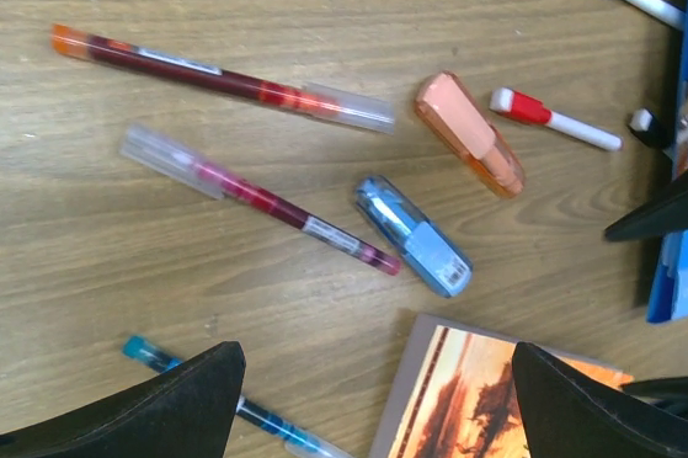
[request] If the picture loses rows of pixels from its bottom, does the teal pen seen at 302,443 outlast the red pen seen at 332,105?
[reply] no
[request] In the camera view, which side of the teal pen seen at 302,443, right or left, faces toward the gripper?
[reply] right
